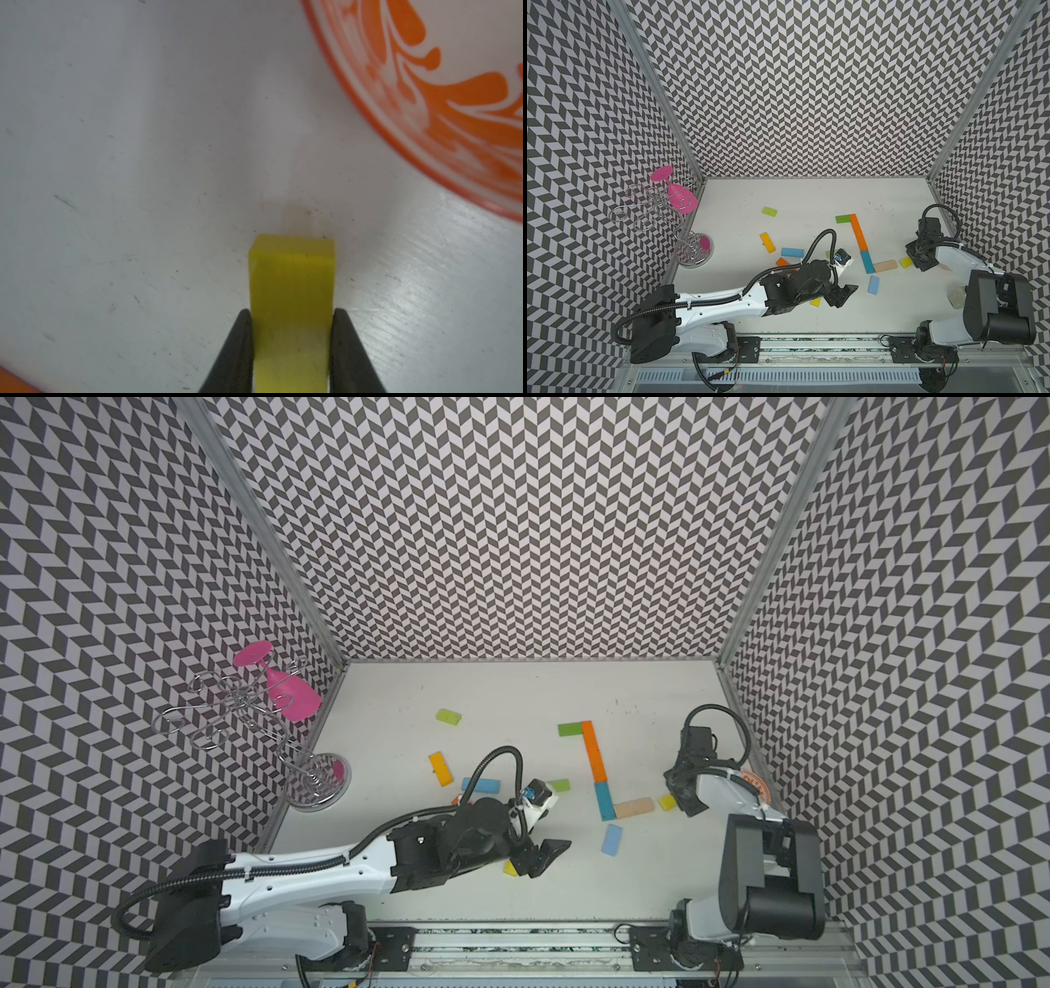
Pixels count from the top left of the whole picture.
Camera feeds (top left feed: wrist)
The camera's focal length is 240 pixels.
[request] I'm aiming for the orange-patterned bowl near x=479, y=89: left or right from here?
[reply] It's right for the orange-patterned bowl near x=479, y=89.
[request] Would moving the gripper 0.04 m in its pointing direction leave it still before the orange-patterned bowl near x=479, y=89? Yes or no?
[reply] no
